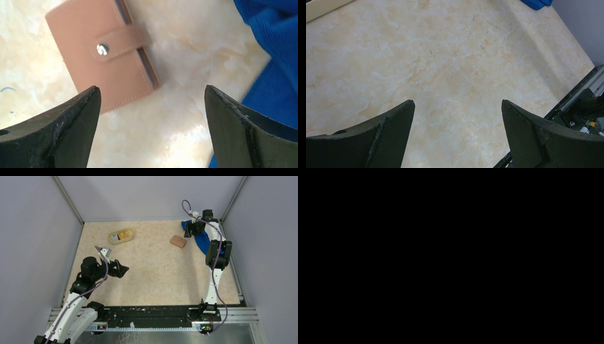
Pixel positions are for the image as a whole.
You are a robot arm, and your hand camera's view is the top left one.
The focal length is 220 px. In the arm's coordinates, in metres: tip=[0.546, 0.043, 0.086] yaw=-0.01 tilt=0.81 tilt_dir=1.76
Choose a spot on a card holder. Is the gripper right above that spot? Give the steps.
Card holder: pixel (101, 49)
Where the gripper would land: (167, 76)
Gap right in the image ≈ -0.052 m
Gap up in the image ≈ 0.026 m
Image right, in the arm's axes = (cos(yaw), sin(yaw)) = (cos(-0.01), sin(-0.01)) = (1.000, -0.010)
Image up, in the arm's axes = (-sin(yaw), cos(yaw)) = (0.010, 1.000)
Move = gap right · image right + gap up · image up = -0.052 · (1.000, -0.010) + 0.026 · (0.010, 1.000) = (-0.052, 0.027) m
New position = tip + move = (0.546, 0.043) + (-0.052, 0.027) = (0.494, 0.070) m
Distance to move = √((-0.052)² + 0.027²) = 0.059 m
Lined up (within 0.02 m)? 0.059 ≥ 0.02, so no
